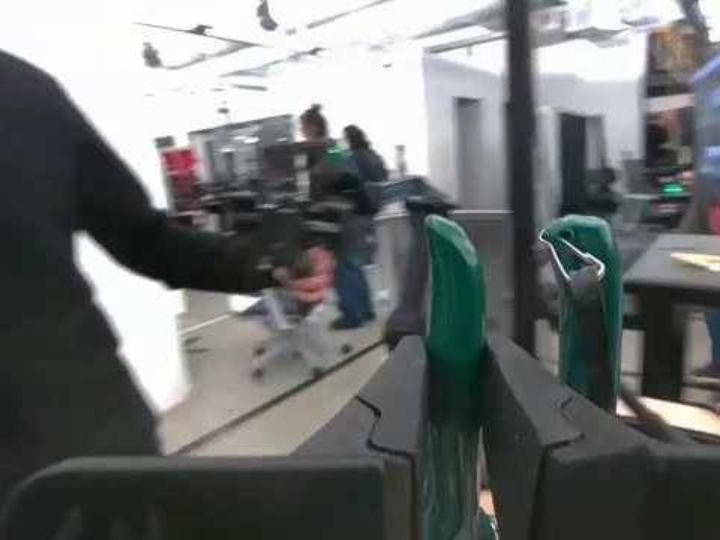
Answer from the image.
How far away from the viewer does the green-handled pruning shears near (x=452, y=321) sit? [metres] 0.09 m.
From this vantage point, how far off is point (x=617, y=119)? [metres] 5.48 m.
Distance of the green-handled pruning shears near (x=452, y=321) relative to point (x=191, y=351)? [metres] 3.78 m.
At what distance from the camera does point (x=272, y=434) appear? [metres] 2.40 m.
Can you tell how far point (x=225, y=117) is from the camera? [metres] 5.14 m.
